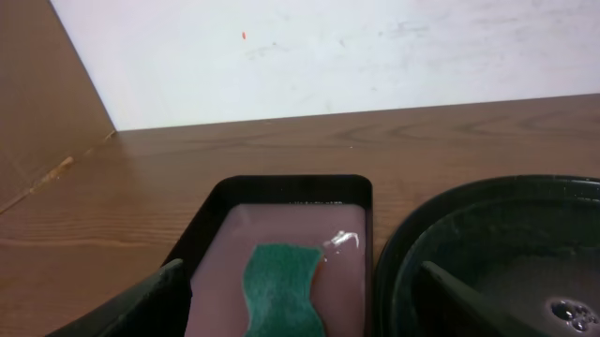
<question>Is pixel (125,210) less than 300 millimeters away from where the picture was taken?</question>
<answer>no</answer>
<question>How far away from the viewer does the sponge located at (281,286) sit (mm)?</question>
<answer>251 millimeters</answer>
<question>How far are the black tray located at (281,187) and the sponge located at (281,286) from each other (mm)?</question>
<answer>147 millimeters</answer>
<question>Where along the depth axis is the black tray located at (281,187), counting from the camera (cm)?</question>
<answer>37.8 centimeters</answer>
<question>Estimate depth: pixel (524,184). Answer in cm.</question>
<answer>33.7 centimeters</answer>
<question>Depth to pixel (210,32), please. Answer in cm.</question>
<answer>54.8 centimeters</answer>
